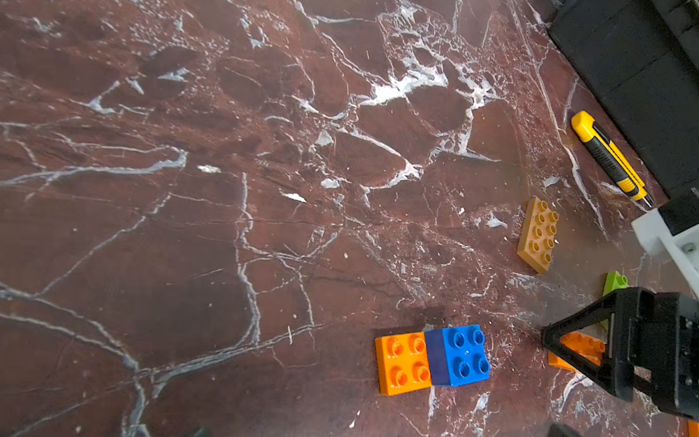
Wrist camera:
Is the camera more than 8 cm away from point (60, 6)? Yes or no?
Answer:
yes
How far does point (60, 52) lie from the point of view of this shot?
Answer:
19.5 cm
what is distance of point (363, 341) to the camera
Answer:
20.7 cm
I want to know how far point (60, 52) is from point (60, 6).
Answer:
2.7 cm
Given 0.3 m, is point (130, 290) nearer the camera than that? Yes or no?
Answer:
yes
